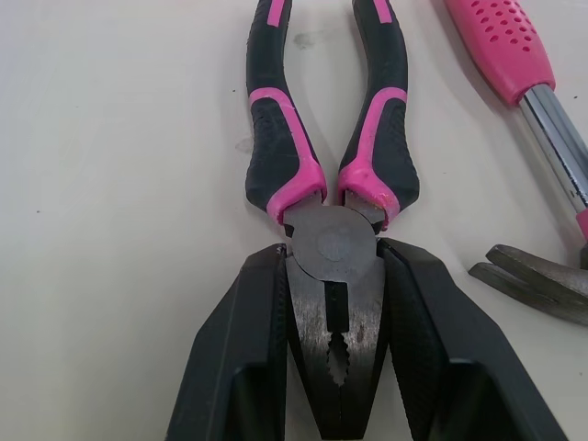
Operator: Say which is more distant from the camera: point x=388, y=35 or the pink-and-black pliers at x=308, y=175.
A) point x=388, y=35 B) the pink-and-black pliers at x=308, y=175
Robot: A)
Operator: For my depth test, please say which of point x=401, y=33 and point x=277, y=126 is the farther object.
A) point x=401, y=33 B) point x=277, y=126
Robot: A)
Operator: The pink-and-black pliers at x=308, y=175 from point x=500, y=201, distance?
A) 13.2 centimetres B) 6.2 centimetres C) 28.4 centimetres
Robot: B)
